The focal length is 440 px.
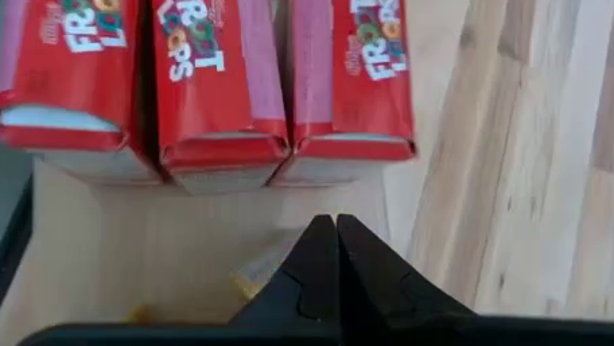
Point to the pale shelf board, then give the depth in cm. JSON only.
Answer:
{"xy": [160, 240], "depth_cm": 23.1}

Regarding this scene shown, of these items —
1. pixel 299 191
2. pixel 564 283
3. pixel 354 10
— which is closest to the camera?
pixel 354 10

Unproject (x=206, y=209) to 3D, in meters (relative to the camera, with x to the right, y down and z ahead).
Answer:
(-0.056, 0.020, 0.239)

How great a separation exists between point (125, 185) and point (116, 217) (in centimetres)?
1.8

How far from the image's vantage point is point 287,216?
248 millimetres

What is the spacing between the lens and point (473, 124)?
1.491 feet

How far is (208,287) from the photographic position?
0.765 ft

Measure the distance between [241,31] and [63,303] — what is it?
17.5 centimetres

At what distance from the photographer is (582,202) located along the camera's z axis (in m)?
0.47

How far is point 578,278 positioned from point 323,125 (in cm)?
44.1

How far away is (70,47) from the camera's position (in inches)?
4.55

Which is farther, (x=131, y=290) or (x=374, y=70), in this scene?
(x=131, y=290)

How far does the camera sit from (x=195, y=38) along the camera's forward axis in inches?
4.86

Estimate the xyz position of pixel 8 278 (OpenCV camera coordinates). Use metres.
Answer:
(-0.237, 0.083, 0.335)

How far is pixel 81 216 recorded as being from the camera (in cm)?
22.4

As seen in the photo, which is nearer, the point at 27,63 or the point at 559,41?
the point at 27,63

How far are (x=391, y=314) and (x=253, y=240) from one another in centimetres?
18.5

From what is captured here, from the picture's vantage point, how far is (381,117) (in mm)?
130
